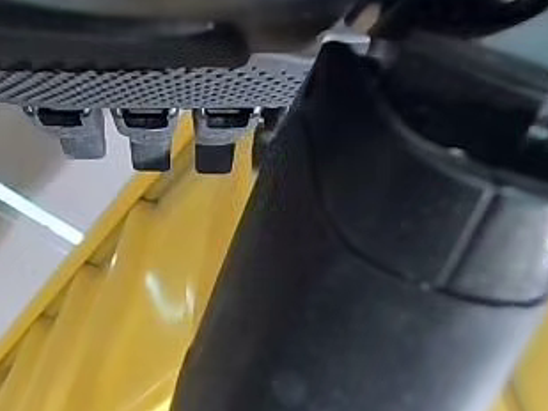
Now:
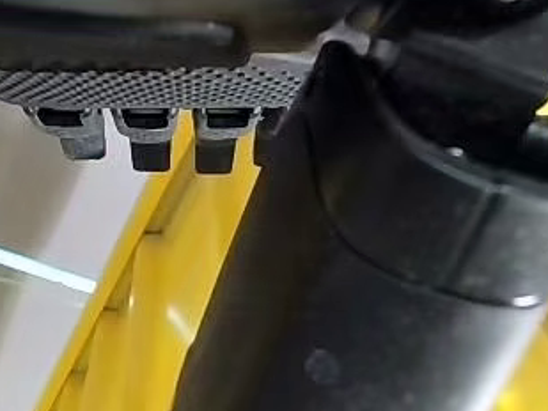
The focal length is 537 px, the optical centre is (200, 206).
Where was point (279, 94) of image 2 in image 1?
on the gripper
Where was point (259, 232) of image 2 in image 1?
on the gripper
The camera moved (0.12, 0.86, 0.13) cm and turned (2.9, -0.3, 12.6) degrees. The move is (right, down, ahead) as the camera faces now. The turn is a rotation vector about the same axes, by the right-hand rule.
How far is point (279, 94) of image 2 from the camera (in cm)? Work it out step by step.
Same point in image 1: it moves with the camera, so can't triangulate
Depth ≈ 10.0 cm
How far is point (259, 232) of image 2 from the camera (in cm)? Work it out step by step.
Same point in image 1: it moves with the camera, so can't triangulate
Depth ≈ 6.7 cm
